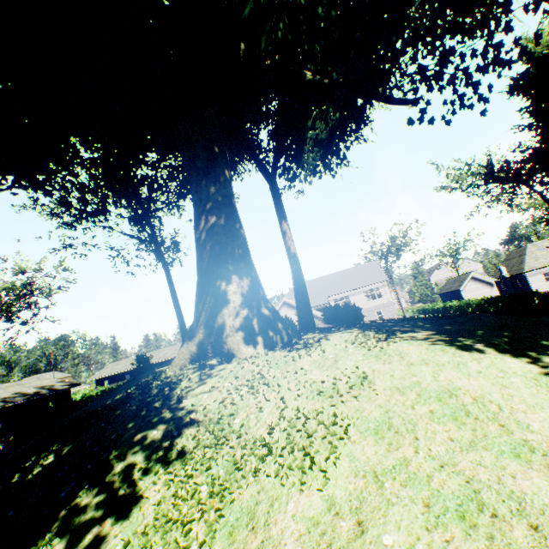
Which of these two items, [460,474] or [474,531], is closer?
[474,531]

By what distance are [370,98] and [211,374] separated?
1095 cm

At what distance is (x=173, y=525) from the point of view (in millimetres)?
3639

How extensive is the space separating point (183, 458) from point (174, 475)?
0.32 m

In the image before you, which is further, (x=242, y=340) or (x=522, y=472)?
(x=242, y=340)

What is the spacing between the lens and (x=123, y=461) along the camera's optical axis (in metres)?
5.58

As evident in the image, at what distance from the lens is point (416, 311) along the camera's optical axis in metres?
64.5

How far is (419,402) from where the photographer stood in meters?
4.71

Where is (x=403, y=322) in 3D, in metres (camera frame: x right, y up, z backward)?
(4.84, -1.82, -10.29)

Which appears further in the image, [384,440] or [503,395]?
[503,395]

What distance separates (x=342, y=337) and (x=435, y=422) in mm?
4761

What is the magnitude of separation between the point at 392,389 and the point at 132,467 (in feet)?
17.0

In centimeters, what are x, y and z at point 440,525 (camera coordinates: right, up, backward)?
(161, -243, -266)

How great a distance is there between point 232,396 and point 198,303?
15.3 feet

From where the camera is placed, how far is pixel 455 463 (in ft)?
11.2

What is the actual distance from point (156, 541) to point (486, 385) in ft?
18.7

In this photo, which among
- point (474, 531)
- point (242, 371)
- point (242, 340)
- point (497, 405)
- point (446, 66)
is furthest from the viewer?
point (446, 66)

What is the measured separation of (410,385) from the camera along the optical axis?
5.25 meters

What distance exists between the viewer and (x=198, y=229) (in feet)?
33.0

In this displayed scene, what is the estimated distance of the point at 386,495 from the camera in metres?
3.17

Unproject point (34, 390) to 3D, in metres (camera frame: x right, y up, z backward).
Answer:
(-25.86, -12.54, -29.61)

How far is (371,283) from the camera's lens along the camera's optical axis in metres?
45.2

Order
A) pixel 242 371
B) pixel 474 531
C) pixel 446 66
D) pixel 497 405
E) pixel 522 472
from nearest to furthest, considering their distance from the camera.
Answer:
pixel 474 531 < pixel 522 472 < pixel 497 405 < pixel 242 371 < pixel 446 66
